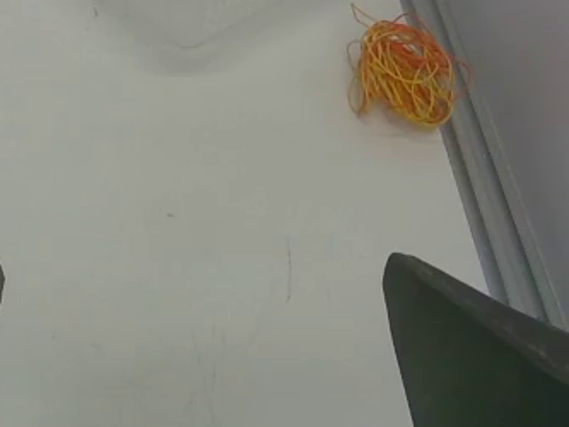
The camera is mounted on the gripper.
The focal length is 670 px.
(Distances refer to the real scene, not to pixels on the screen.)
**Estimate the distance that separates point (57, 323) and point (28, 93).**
The straight-line distance between point (57, 323) and point (28, 93) is 22.3 centimetres.

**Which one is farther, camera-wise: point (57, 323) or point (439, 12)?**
Of point (57, 323) and point (439, 12), the one sitting further away is point (439, 12).

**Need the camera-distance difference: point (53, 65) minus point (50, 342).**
From the camera, point (53, 65) is more distant than point (50, 342) by 14.1 centimetres.

